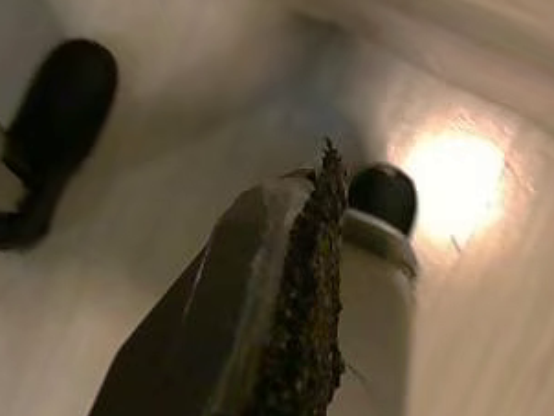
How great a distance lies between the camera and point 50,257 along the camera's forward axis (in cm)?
68.7

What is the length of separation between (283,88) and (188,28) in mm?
96

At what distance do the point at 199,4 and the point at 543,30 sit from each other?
1.546 feet

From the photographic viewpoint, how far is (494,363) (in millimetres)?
640

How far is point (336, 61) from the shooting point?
62.9 cm

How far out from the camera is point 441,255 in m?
0.639

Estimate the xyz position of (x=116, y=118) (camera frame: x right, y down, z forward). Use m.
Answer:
(-0.137, -0.079, 0.666)

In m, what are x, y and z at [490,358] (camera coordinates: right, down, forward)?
(0.184, 0.130, 0.640)

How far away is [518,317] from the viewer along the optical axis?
2.074 ft

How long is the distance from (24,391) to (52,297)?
0.087 metres

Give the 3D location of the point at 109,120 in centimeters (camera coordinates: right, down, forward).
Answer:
(-14.3, -7.7, 66.7)

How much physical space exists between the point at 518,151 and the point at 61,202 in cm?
39.7

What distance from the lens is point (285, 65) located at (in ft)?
2.086

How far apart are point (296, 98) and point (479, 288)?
22.8 cm

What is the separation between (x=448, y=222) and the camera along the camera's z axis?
2.085 feet

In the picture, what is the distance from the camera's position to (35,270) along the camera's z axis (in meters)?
0.691

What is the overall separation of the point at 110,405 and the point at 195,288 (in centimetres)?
1.3

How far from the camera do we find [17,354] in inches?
27.75
